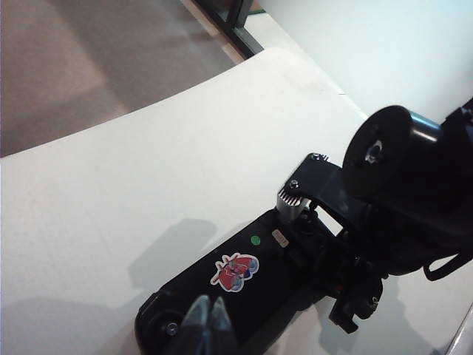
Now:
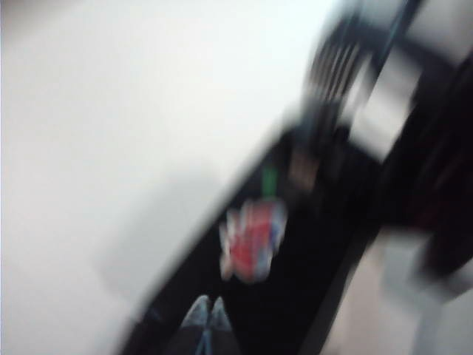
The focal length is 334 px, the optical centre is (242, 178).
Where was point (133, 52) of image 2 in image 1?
[199, 143]
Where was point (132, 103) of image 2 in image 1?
[190, 174]
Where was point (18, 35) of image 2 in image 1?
[138, 121]
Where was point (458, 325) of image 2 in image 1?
out of view
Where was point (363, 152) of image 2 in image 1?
[319, 240]
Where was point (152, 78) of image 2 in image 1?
[206, 161]
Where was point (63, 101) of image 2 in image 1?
[152, 165]
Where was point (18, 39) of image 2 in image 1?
[138, 123]
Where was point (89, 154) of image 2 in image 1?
[157, 199]
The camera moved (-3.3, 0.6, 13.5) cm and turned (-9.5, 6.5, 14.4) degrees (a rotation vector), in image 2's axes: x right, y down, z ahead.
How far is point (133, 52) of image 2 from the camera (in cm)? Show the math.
Match in image 1: (199, 143)
Lens distortion: small
With the camera's turn undone = (199, 143) rotated by (9.5, -6.5, -14.4) degrees = (143, 102)
Disparity in y = 102 - 52 = 50 px
Pixels from centre = 102 - 178 = -76 px
Depth = (focal length × move down - pixels from centre × move ahead) / disparity = (334 × 0.6 - (-76) × 13.5) / 50 = (200.4 - (-1026)) / 50 = 1226.4 / 50 = 24.5 cm
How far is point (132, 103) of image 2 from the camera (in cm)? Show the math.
Match in image 1: (190, 174)
Lens distortion: small
With the camera's turn undone = (190, 174) rotated by (9.5, -6.5, -14.4) degrees = (143, 136)
Disparity in y = 136 - 103 = 33 px
Pixels from centre = 136 - 178 = -42 px
Depth = (focal length × move down - pixels from centre × move ahead) / disparity = (334 × 0.6 - (-42) × 13.5) / 33 = (200.4 - (-567)) / 33 = 767.4 / 33 = 23.3 cm
